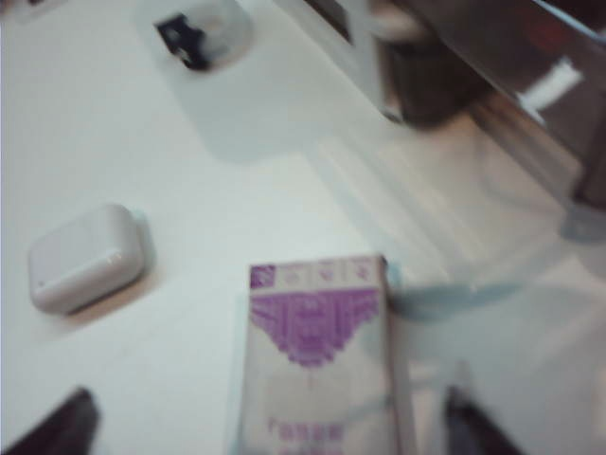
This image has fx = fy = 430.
Q: Gripper fixed: must the small white rounded case at (88,257) move left to align with it? Write 1 for yes and 0 for no.
A: 0
Q: With the small white rounded case at (88,257) as the goal, is the required motion of the pack at (321,371) to the left or to the right in the image?
A: Left.
Q: I need the image direction: is the pack at (321,371) up or down from the small white rounded case at (88,257) in this shot?
A: Down.
